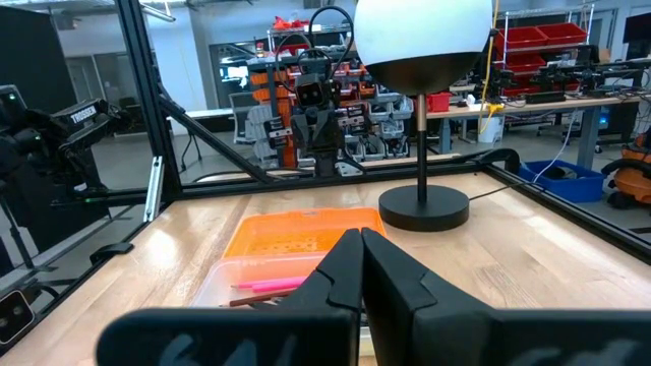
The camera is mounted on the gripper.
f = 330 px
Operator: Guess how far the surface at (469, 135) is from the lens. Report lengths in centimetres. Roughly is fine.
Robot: Roughly 379cm
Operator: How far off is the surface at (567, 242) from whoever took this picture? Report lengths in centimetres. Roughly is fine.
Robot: Roughly 45cm
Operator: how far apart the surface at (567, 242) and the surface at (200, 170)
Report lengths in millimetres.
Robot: Roughly 3312mm
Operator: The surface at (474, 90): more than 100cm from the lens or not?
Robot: Yes
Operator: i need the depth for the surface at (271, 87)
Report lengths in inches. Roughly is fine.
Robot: Roughly 99in
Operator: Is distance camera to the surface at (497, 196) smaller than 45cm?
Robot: No
